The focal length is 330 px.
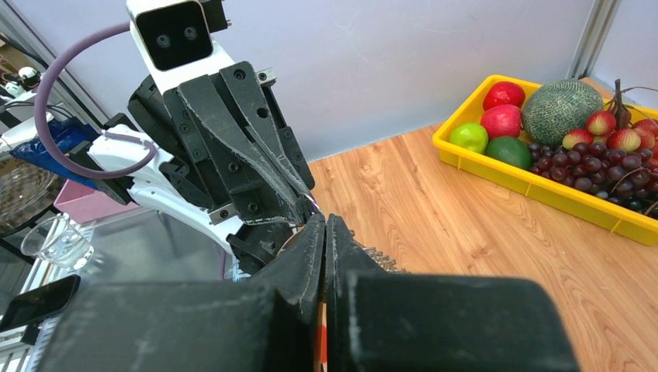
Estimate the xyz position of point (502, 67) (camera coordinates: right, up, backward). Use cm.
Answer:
(39.6, 26.3, -74.1)

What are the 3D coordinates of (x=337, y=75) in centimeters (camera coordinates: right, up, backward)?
(2.5, 22.2, -68.1)

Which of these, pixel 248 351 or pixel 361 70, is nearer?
pixel 248 351

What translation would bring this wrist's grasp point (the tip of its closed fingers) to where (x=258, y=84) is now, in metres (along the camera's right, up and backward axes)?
(-0.038, 0.084, -0.071)

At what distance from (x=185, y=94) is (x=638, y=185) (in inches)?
23.72

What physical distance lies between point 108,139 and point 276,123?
32.3cm

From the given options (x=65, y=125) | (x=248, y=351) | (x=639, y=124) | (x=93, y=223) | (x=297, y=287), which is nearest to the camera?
(x=248, y=351)

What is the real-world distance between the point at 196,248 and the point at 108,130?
0.288m

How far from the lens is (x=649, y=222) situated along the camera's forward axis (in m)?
0.443

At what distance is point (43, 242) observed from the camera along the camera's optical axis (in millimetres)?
700

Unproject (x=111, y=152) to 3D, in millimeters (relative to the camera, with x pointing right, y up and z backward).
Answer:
(-279, 41, -430)

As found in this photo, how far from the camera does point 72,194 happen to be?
2.488ft

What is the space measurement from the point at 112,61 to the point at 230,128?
51.0 cm

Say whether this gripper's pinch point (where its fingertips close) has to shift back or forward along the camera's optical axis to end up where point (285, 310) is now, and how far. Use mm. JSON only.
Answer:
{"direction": "back", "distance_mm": 107}

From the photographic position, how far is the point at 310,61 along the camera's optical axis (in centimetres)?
64.8

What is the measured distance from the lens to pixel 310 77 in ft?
2.201

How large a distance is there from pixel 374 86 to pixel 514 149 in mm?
303

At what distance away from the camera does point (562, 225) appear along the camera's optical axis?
529 mm

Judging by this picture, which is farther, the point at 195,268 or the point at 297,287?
the point at 195,268

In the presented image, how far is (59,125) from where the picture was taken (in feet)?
2.000

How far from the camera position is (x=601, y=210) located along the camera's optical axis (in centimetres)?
47.6

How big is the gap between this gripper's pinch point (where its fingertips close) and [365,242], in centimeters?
45.5

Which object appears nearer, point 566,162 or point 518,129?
point 566,162

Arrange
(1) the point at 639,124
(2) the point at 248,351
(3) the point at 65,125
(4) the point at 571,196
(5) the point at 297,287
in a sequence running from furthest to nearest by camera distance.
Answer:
(3) the point at 65,125 > (1) the point at 639,124 > (4) the point at 571,196 > (5) the point at 297,287 > (2) the point at 248,351

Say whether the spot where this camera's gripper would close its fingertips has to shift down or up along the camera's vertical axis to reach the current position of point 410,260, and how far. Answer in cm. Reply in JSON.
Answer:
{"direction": "down", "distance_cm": 10.7}

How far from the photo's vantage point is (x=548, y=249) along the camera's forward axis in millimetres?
510

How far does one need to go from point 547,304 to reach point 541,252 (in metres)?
0.576
